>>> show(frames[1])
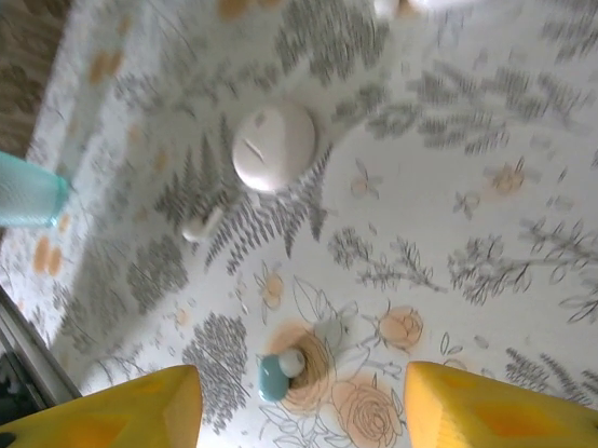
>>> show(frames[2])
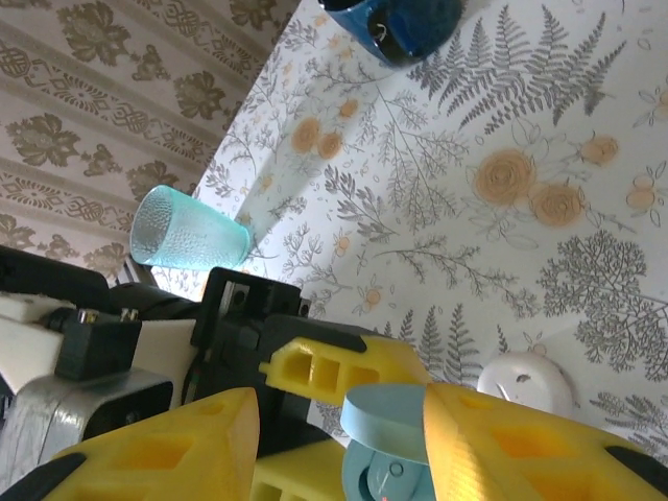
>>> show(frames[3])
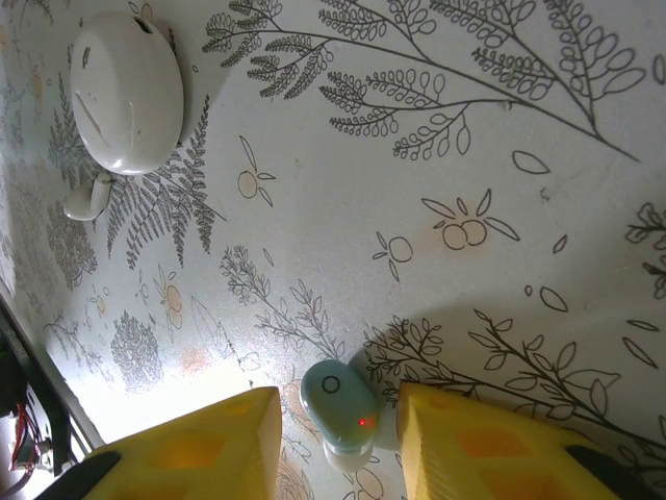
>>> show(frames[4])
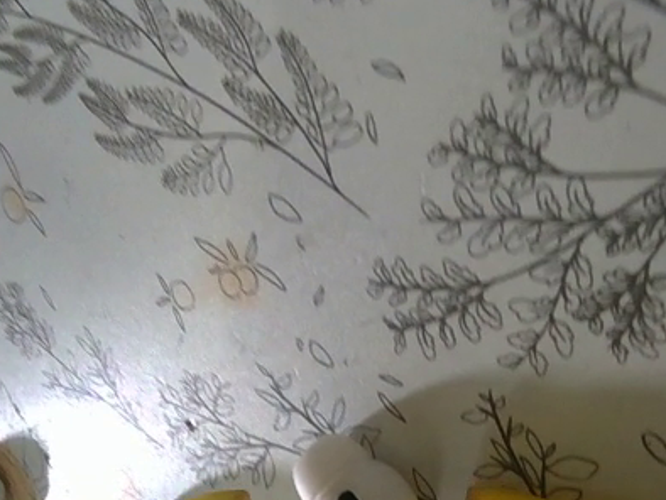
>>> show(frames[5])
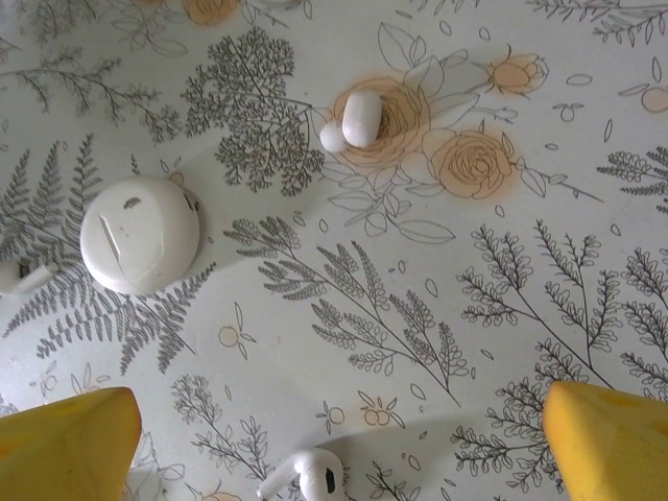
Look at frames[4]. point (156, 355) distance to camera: 13 centimeters
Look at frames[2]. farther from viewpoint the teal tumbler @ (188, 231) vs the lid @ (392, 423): The teal tumbler
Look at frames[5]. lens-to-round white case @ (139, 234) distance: 16 centimeters
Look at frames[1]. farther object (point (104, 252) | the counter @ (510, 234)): Point (104, 252)
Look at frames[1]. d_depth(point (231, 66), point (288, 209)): 6 centimeters
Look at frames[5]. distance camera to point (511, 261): 14 centimeters
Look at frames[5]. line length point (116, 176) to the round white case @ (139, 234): 5 centimeters
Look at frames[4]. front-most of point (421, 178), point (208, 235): Point (421, 178)
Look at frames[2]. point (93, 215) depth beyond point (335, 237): 20 centimeters
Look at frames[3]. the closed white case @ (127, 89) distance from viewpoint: 12 centimeters
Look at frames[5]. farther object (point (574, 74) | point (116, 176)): Point (116, 176)
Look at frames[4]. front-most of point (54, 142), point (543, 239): Point (543, 239)
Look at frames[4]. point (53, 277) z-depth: 14 centimeters
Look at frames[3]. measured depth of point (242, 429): 7 centimeters
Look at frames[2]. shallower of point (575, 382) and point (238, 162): Point (575, 382)
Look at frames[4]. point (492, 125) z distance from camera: 8 centimeters
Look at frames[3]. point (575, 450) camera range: 6 centimeters
